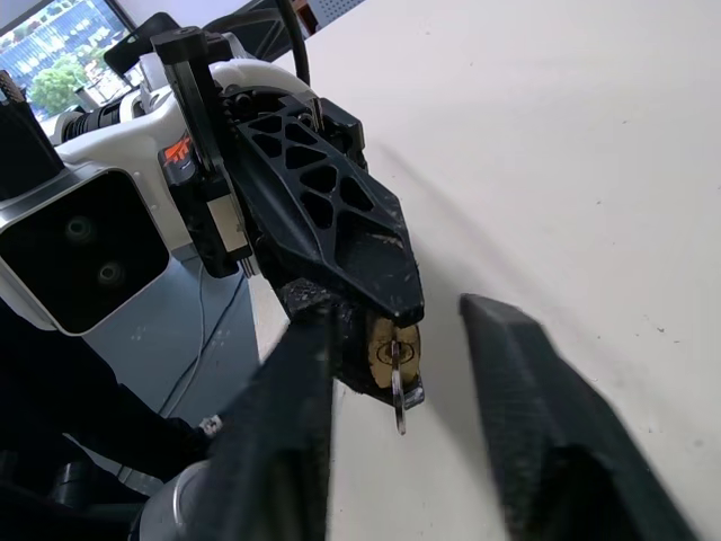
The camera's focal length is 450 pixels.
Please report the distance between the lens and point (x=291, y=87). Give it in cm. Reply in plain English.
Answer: Roughly 14.3cm.
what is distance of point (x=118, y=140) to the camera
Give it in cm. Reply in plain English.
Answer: Roughly 13.5cm from the viewpoint.
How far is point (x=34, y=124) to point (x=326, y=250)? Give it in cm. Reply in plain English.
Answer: Estimated: 8.7cm.
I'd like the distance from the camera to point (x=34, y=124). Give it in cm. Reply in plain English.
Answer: 11.0cm.
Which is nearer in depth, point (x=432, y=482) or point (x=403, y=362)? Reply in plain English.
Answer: Point (x=403, y=362) is nearer.
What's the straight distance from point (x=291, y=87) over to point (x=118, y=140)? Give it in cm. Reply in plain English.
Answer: Approximately 5.6cm.
